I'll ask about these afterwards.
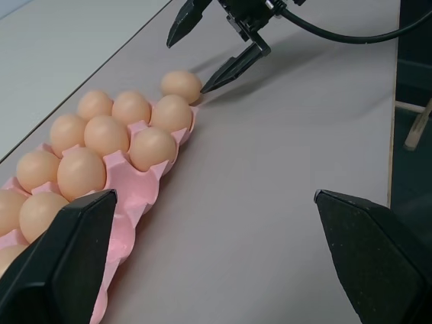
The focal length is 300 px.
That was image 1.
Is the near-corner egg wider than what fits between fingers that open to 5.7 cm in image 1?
Nope.

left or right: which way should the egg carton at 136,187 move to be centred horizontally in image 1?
Right.

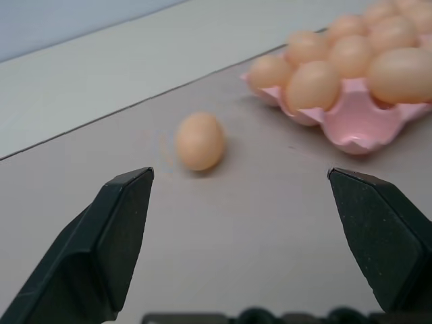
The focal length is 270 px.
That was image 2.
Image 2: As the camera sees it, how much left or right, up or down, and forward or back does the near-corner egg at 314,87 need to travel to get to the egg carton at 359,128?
Right by 2.9 cm, down by 3.0 cm, back by 0.6 cm.

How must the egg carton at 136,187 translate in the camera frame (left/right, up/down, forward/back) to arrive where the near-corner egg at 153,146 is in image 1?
Right by 1.3 cm, up by 3.2 cm, back by 0.0 cm.

